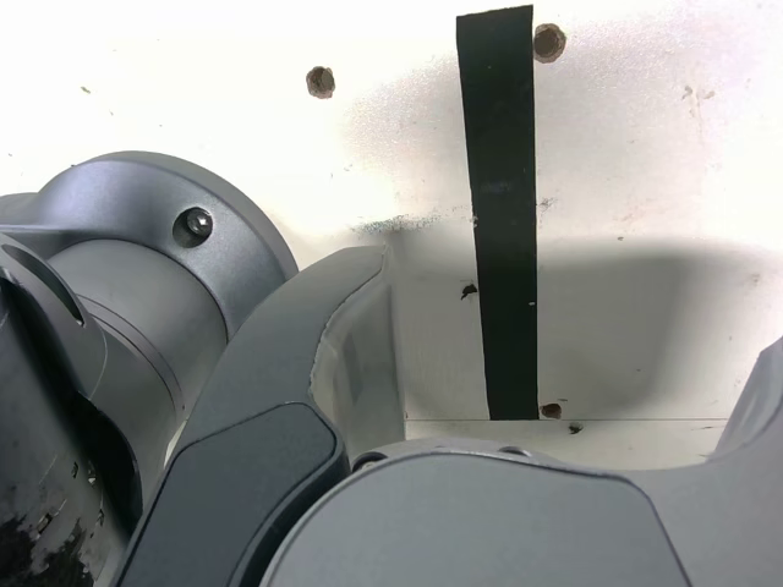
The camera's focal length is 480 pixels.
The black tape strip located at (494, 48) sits 0.130 m from the camera.
